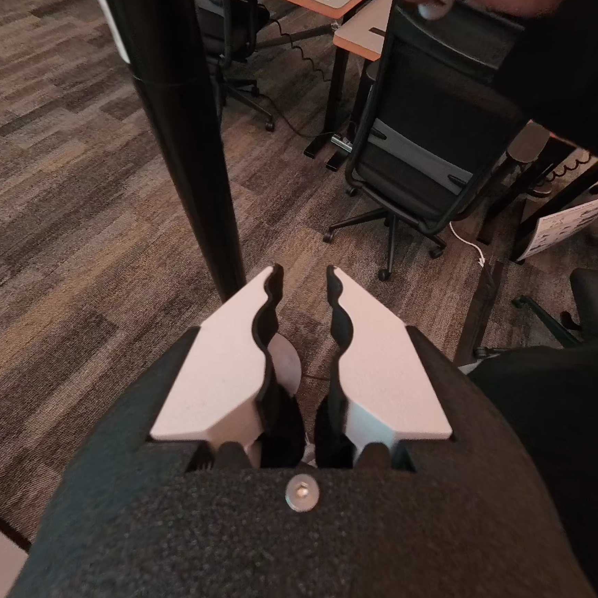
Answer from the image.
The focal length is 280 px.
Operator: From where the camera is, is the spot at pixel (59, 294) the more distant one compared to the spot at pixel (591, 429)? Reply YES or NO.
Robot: YES
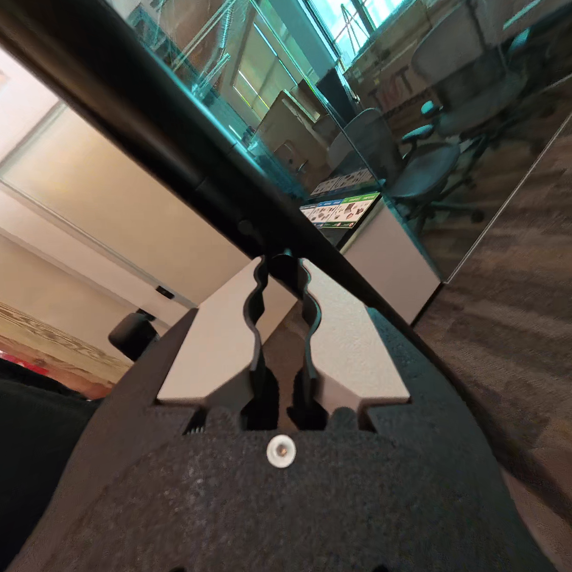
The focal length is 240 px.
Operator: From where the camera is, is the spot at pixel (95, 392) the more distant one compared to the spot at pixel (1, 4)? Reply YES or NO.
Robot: YES
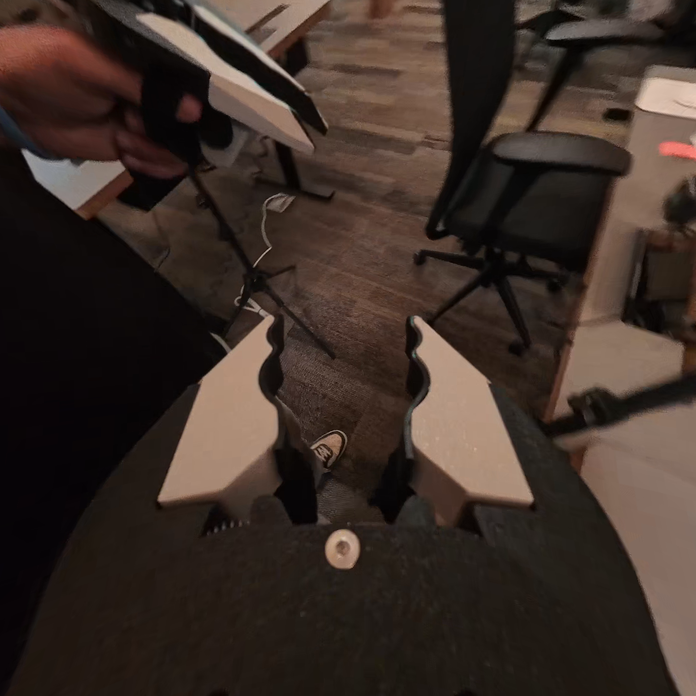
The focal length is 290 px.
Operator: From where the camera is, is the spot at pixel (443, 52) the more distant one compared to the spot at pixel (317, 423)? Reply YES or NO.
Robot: YES
